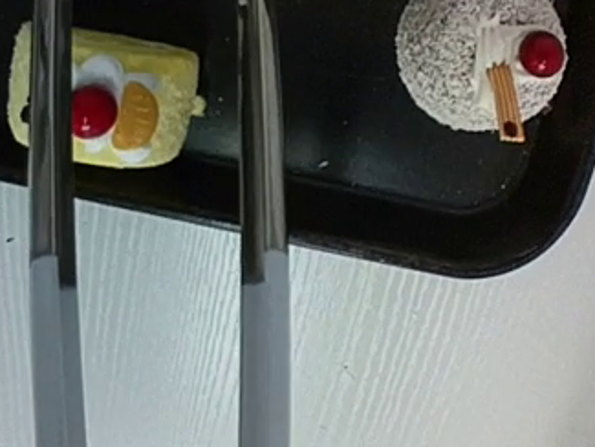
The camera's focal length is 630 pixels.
Query: Would the surface at x=390, y=374 be farther from the viewpoint than the surface at x=141, y=180?
a) Yes
b) No
Result: a
Query: how far away is the surface at x=141, y=180 from the surface at x=390, y=374
a) 0.073 m
b) 0.127 m
c) 0.219 m
Result: b
Query: From where the camera is, is the surface at x=453, y=127 the more distant one compared to the surface at x=467, y=381?
a) Yes
b) No
Result: b
Query: The surface at x=306, y=350 and the surface at x=141, y=246: distance?
a) 0.076 m
b) 0.125 m
Result: a
Query: Checking: how far is the surface at x=306, y=350 from my camera right now?
a) 0.113 m
b) 0.052 m
c) 0.246 m
Result: c
Query: In this photo, does the surface at x=107, y=244 lie less than 0.49 m from the point the shot was taken from?
a) Yes
b) No
Result: a
Query: What is the distance between the camera and the surface at x=141, y=246?
a) 0.231 m
b) 0.119 m
c) 0.062 m
Result: a
